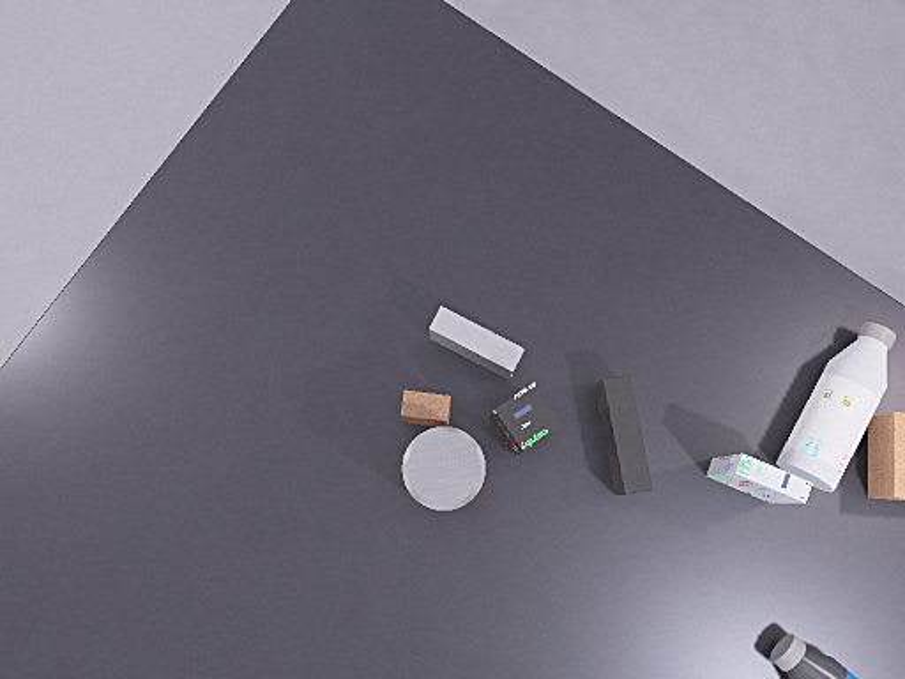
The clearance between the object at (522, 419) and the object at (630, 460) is 5 cm.
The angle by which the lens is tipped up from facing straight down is 9°.
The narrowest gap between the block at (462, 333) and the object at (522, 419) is 2 cm.
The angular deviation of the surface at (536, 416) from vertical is 90°.
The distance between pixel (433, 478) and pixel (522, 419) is 9 cm.
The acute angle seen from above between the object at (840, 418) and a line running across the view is 60°.
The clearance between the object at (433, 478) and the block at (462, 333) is 7 cm.
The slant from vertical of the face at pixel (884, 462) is 0°.
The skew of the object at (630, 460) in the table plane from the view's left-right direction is 81°.
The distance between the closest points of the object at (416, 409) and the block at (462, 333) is 5 cm.
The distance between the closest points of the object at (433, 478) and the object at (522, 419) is 3 cm.
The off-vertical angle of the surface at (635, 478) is 90°.
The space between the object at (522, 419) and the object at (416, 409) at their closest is 4 cm.
